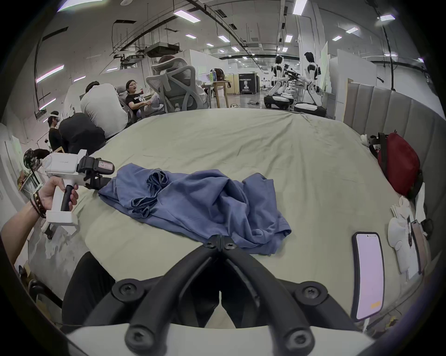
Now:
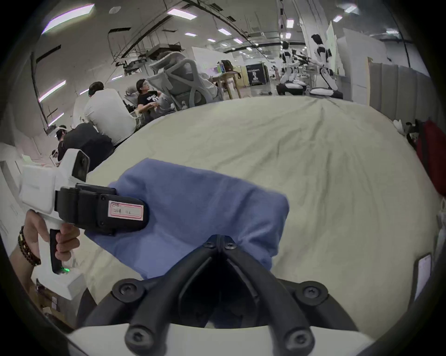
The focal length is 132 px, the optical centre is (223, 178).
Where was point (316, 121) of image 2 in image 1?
[280, 132]
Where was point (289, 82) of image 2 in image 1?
[277, 95]
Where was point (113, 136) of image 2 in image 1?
[106, 129]
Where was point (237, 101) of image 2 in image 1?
[224, 110]
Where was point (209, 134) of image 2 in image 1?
[195, 136]
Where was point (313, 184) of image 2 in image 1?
[260, 172]
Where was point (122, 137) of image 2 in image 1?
[114, 131]
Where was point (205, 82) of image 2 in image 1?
[199, 89]
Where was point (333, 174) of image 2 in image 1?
[277, 167]
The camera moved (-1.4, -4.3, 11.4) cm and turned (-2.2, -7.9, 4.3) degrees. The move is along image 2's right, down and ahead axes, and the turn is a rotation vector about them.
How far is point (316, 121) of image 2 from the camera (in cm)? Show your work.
In image 1: (280, 132)
Lens distortion: too large to triangulate
Depth: about 33.2 cm
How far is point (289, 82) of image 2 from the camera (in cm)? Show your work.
In image 1: (277, 95)
Lens distortion: too large to triangulate
Depth: about 260.9 cm
